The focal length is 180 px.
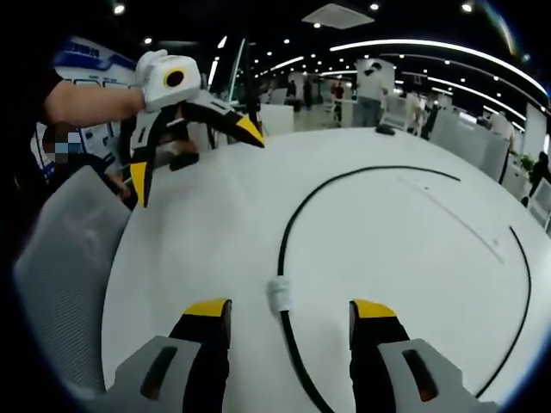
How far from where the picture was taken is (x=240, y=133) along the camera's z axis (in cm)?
21.3

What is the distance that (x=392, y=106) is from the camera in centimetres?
210.2

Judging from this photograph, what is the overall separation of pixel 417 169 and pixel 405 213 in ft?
0.80

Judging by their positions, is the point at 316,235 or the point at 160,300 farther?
the point at 316,235

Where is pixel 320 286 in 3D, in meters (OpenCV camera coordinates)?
(0.037, 0.071, 0.165)

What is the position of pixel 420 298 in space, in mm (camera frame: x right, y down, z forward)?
(142, 87, 134)

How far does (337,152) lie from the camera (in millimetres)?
460

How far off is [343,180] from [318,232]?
15.6cm

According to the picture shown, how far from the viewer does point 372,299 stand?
0.479ft

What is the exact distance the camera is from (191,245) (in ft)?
0.72

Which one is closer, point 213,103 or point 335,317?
point 335,317

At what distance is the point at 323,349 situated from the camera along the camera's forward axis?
0.12 meters

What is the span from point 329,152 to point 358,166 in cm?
10.6

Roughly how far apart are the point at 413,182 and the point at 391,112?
2.78 m

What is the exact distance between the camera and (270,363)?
10.8 cm

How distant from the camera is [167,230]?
24.7cm

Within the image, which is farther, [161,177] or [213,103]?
[161,177]

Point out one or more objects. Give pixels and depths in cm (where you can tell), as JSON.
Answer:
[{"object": "gland", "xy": [279, 295], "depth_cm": 15.9}, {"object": "cable", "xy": [294, 215]}]
